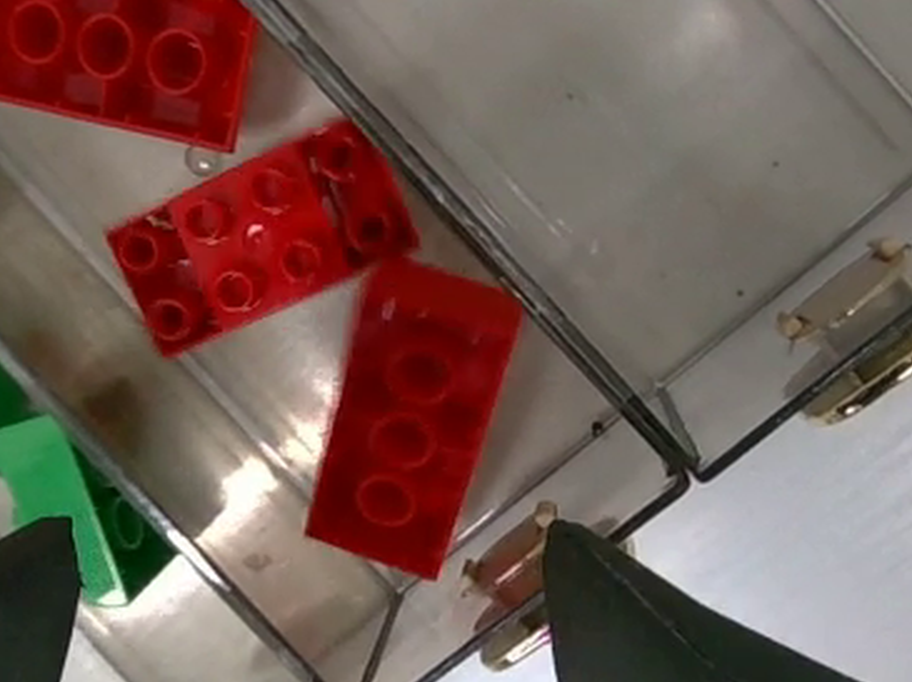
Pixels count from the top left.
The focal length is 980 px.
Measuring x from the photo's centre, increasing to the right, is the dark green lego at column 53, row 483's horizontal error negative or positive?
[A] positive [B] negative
B
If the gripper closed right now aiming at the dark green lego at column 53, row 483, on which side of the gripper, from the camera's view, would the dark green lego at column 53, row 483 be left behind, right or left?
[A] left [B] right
A
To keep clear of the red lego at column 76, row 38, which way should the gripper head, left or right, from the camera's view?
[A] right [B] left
A
